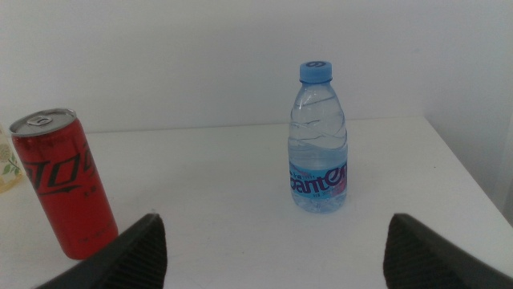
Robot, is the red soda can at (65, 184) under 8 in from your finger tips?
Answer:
No
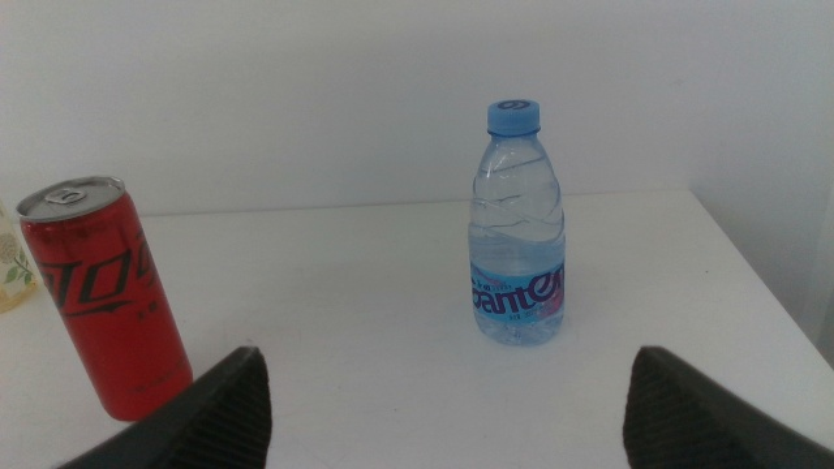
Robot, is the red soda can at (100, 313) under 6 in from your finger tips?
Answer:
No
